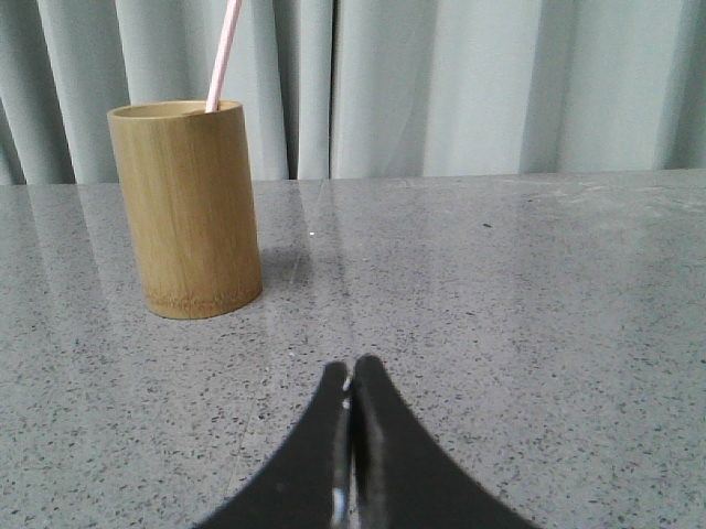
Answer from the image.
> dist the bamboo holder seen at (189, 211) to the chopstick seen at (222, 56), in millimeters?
118 mm
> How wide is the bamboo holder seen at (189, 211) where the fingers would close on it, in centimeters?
7.5 cm
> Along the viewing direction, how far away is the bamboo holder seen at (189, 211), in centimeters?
32.0 cm
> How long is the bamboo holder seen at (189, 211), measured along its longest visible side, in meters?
0.148 m
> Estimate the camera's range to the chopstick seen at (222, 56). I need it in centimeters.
36.8 cm
